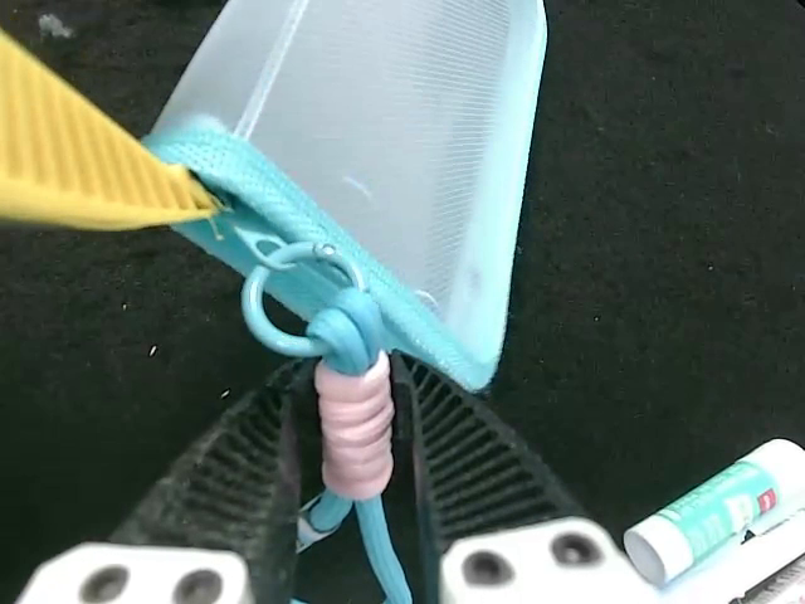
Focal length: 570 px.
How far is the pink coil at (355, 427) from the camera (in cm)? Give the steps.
Physical span: about 1.5 cm
Edge pixels: (322, 430), (390, 424)
Span in the image = sqrt((390 - 322)^2 + (430 - 424)^2) = 68 px
Depth = focal length * physical span / span in the image = 570 * 1.5 / 68 = 12.6 cm
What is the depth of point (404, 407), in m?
0.122
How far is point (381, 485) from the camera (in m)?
0.132
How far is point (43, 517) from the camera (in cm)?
17.3
